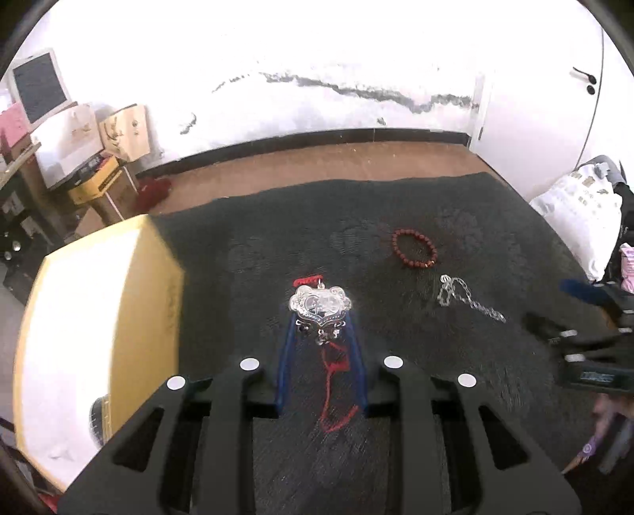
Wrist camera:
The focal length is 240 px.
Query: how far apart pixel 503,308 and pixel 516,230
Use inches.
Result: roughly 7.4 inches
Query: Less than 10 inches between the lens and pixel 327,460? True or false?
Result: true
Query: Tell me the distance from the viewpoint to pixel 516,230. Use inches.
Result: roughly 12.9 inches
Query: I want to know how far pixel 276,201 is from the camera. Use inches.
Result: roughly 15.2 inches
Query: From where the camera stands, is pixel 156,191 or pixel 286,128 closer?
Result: pixel 156,191
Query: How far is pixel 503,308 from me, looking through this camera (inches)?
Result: roughly 9.5 inches
